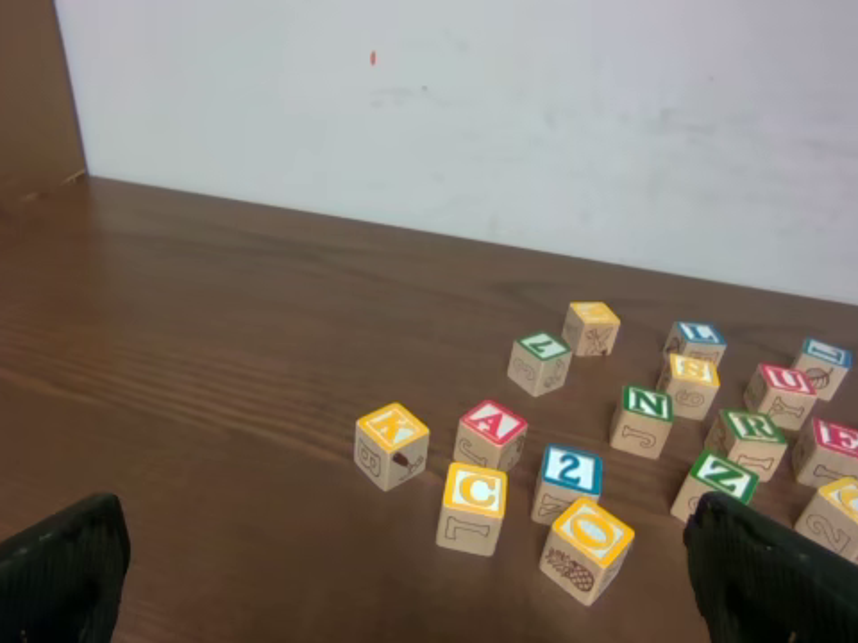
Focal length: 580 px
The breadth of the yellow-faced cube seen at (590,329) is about forty-one millimetres.
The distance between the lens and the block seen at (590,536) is two hundred sixty-five millimetres.
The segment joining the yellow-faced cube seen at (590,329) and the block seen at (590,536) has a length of two hundred millimetres.
